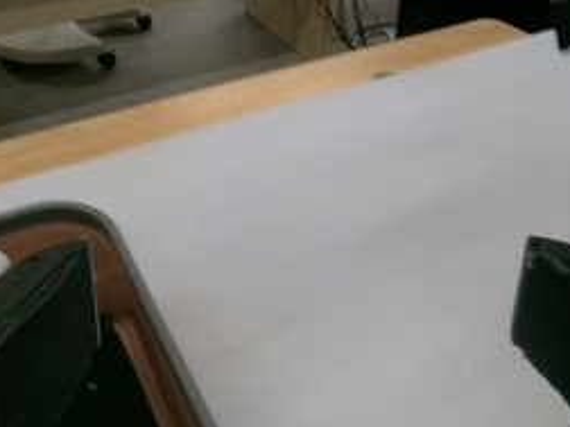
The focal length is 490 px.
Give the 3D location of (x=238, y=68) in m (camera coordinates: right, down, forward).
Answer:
(-0.172, -0.526, 1.803)

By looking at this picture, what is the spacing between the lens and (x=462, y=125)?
477 mm

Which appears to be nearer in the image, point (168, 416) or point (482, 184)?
point (168, 416)

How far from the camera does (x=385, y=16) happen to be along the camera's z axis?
192.1 cm

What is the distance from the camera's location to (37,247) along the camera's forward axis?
25.0cm

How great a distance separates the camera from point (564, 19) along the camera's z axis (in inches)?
8.15

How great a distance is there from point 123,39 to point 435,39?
1600mm

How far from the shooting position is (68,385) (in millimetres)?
77

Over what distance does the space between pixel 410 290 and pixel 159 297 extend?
0.17 metres

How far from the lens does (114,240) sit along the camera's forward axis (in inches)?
8.95

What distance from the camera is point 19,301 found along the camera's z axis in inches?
2.59

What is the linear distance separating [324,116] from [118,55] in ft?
5.24

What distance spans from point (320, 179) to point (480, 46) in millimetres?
377

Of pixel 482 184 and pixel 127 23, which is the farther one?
pixel 127 23

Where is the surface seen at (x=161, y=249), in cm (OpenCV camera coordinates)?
(-8.8, 2.6, 34.3)

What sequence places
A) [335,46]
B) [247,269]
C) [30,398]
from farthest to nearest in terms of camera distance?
[335,46]
[247,269]
[30,398]

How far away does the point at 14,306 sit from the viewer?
65 millimetres

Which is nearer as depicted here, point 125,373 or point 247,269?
point 125,373

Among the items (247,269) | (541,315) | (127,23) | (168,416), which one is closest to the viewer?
(541,315)

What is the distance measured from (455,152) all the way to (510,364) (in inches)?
8.29

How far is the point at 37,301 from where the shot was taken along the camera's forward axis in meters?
0.07

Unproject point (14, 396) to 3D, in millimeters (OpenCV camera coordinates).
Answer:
(-36, 24, 61)

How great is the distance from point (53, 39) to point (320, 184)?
1.64 metres
